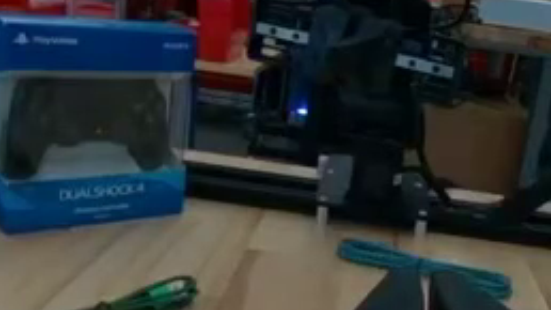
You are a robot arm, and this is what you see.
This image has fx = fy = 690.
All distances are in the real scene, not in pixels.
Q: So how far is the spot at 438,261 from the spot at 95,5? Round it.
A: ~173 cm.
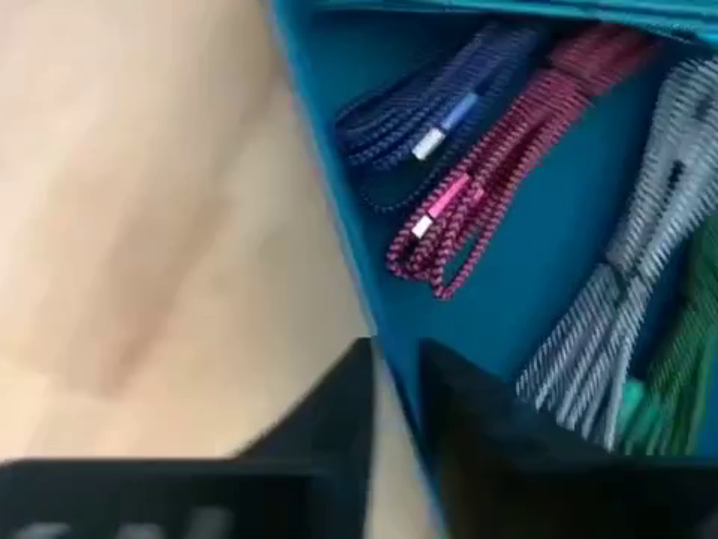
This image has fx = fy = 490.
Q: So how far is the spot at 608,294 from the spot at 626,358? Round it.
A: ~2 cm.
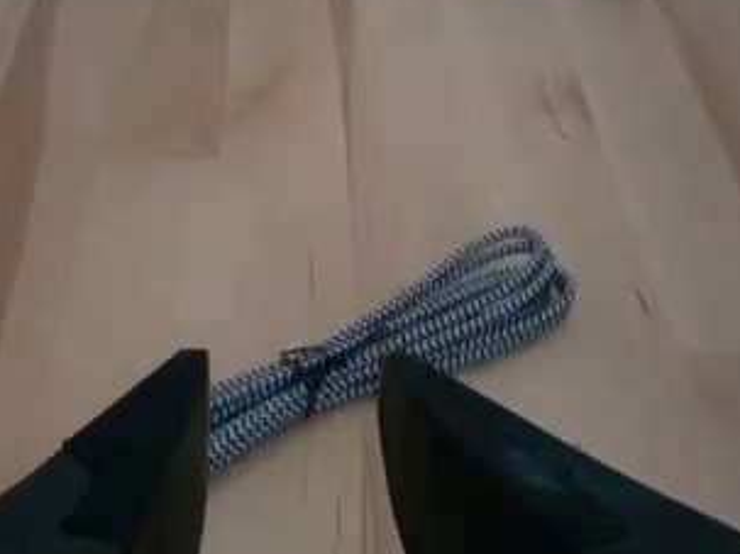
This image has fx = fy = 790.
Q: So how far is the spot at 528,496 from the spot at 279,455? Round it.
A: ~15 cm.
